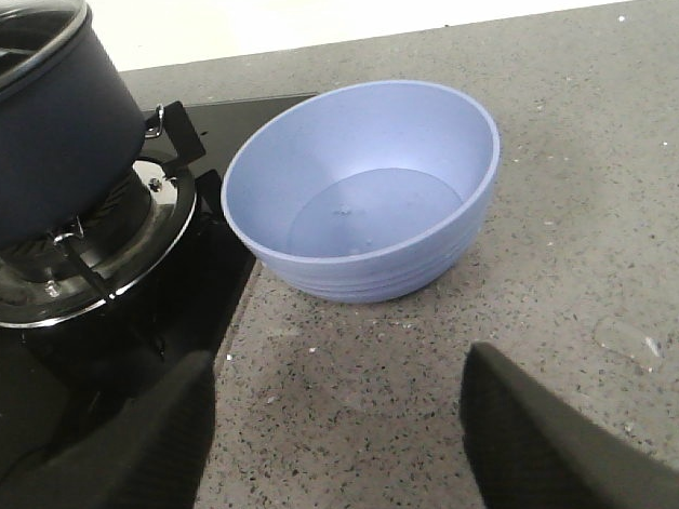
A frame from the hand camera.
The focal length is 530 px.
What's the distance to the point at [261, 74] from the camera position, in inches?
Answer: It's about 21.2in away.
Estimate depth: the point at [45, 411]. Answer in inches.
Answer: It's about 12.1in away.
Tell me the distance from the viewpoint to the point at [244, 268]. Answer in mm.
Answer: Around 350mm.
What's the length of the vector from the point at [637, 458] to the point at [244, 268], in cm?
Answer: Roughly 29.6cm.
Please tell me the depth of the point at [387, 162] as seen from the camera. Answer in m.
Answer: I'd estimate 0.354m.
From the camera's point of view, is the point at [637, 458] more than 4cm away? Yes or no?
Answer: yes
